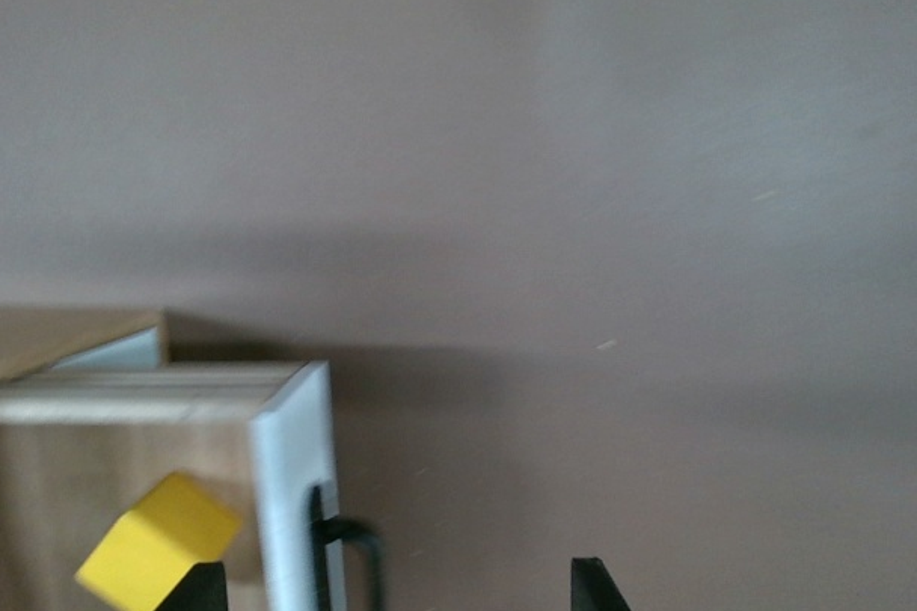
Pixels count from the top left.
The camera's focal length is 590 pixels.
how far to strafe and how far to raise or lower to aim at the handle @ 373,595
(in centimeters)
Left 2.2 centimetres / down 7.9 centimetres
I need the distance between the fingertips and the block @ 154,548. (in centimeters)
18.9 centimetres
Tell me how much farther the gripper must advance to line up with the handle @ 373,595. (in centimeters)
12.9 centimetres
